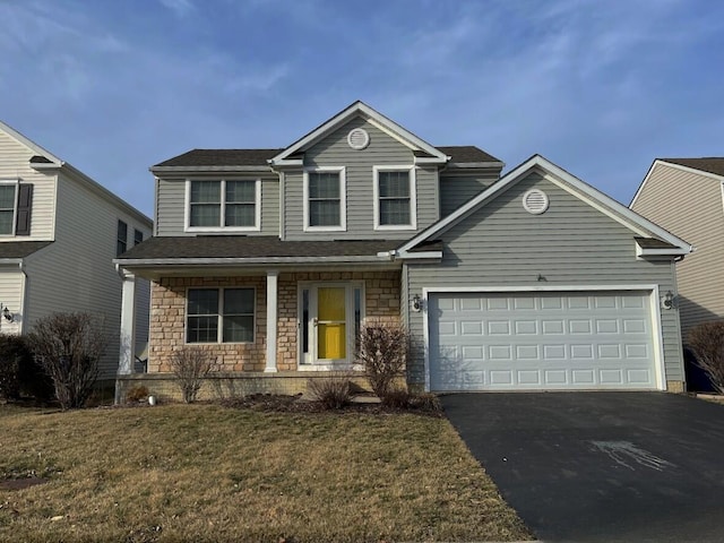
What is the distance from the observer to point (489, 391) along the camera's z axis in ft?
36.9

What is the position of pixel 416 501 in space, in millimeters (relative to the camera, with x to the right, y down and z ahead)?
(503, 2112, 5172)

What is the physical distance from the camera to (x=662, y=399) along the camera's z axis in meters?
10.3

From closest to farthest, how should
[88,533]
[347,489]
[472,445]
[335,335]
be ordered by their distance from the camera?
[88,533], [347,489], [472,445], [335,335]

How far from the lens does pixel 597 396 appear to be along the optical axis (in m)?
10.6

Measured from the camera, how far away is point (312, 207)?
13906 millimetres

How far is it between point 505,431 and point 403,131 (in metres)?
8.22

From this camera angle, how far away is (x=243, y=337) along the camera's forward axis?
13594mm

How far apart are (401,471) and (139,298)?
15726mm

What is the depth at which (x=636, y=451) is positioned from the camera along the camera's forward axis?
22.9 ft

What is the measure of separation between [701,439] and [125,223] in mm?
18457

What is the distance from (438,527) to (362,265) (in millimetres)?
8164

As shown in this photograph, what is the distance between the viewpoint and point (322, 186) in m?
14.0

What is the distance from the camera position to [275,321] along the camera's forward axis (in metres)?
12.2

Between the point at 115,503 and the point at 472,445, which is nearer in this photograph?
the point at 115,503

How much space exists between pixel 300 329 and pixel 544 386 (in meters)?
5.58

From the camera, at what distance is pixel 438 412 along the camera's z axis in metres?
9.49

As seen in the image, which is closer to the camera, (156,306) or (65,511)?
(65,511)

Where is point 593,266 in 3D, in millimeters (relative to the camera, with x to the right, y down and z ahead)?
(4780, -105, 11648)

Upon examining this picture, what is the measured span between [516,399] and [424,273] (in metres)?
3.06

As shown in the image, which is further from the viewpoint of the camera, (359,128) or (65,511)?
(359,128)

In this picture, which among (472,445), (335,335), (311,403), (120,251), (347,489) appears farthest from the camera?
(120,251)

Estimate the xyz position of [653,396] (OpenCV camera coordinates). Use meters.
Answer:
(5.52, 2.37, 10.69)
